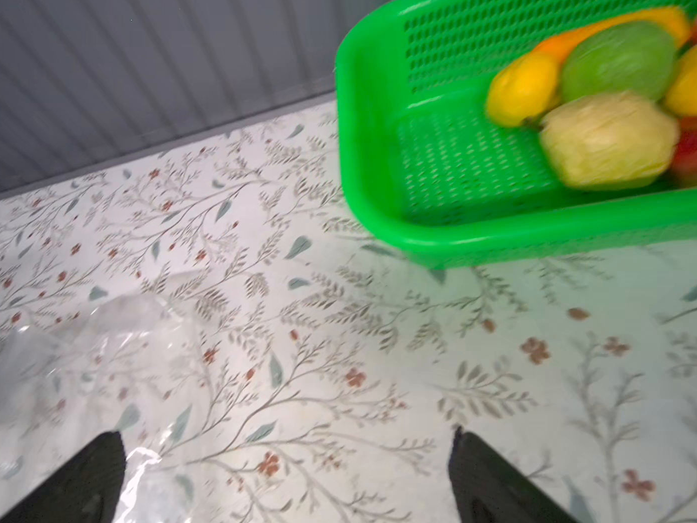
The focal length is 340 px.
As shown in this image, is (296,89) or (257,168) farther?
(296,89)

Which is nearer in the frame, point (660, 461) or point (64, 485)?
point (64, 485)

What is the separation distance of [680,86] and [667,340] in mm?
175

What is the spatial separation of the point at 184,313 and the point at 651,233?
0.381m

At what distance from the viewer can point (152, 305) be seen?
1.115 ft

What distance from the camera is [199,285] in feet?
1.120

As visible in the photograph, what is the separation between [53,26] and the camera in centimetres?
35.4

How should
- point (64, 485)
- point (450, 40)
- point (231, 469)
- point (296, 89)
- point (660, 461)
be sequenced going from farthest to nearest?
point (296, 89) > point (450, 40) > point (231, 469) > point (660, 461) > point (64, 485)

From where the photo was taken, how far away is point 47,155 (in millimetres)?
501

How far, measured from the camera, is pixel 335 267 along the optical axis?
32.4 cm

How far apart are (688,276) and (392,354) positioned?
20.0 centimetres

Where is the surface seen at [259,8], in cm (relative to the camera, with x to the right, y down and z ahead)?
(-10.6, -27.8, 38.0)

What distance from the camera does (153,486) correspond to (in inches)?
10.05

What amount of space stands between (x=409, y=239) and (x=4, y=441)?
441 mm

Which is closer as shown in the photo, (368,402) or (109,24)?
(368,402)

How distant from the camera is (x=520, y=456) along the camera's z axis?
0.237 metres

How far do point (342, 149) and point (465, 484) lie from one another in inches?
8.41

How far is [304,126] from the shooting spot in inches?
16.85

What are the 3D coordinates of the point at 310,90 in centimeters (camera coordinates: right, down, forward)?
(-5.7, -22.7, 47.4)

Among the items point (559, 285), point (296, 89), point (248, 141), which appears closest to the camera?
point (559, 285)

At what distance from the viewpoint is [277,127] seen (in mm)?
440

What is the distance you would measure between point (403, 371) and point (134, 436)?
0.244 m

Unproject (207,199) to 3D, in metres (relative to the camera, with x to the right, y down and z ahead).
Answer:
(-0.180, -0.074, 0.401)
